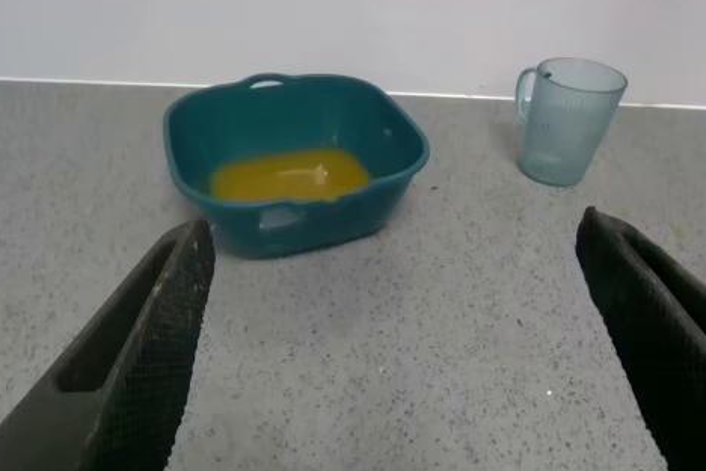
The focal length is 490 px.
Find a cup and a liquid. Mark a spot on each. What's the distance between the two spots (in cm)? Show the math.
Cup: at (554, 130), depth: about 47.3 cm
Liquid: at (313, 174), depth: about 51.3 cm
Gap across the image: about 24.1 cm
Depth gap = 51.3 - 47.3 = 4.0 cm
Distance = sqrt(gap across the image^2 + depth gap^2) = sqrt(24.1^2 + 4.0^2) = 24.4 cm
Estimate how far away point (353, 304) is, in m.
0.38
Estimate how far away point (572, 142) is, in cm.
47.4
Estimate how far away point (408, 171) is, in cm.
37.6
